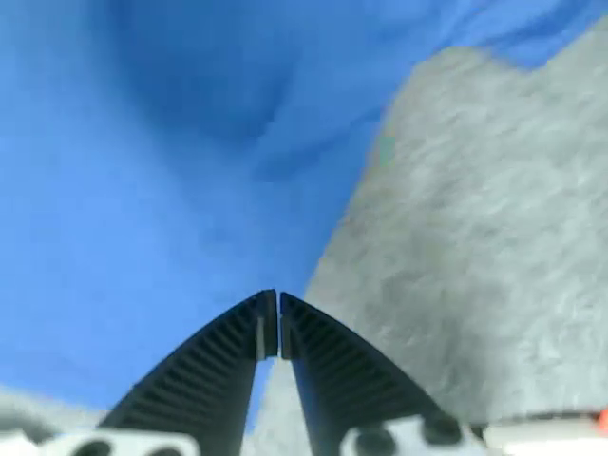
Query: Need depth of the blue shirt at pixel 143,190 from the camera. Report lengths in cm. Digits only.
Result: 17.7
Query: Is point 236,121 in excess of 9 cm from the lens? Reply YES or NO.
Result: YES
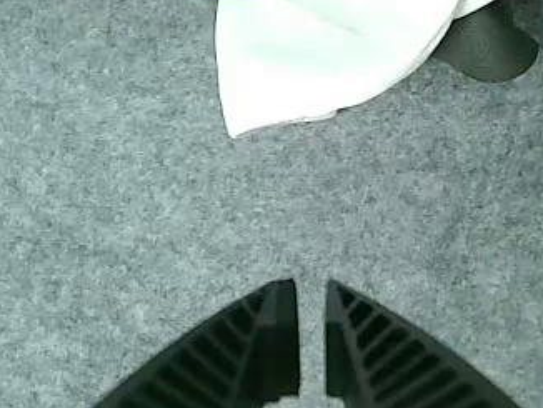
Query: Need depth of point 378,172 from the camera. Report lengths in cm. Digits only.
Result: 24.5
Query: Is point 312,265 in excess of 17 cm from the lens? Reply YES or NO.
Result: YES
